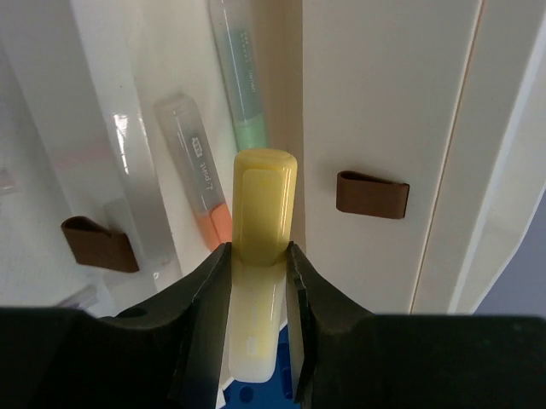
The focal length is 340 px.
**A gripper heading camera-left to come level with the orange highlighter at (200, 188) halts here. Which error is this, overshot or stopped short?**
stopped short

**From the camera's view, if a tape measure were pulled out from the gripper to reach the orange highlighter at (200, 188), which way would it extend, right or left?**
left

